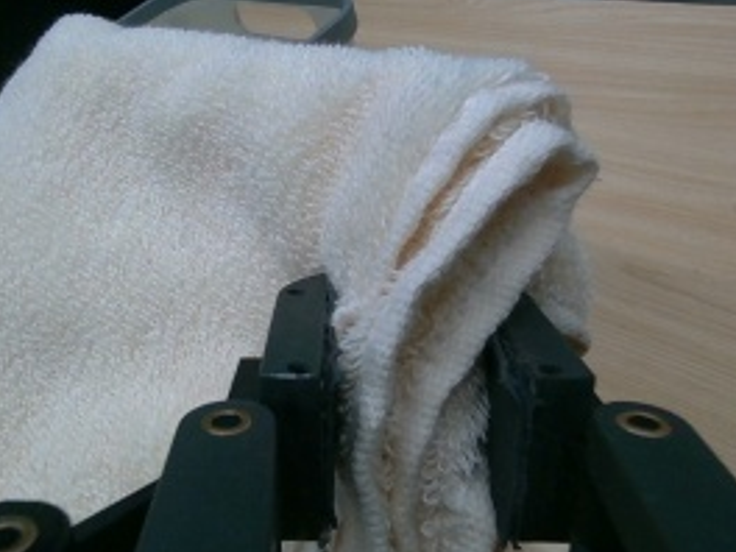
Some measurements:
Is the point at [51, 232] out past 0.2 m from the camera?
no
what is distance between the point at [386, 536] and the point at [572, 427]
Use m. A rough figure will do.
0.03
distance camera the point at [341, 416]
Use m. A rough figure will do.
0.08
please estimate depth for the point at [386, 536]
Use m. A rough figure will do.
0.08
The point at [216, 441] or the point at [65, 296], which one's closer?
point at [216, 441]
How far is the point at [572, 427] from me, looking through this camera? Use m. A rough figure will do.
0.07
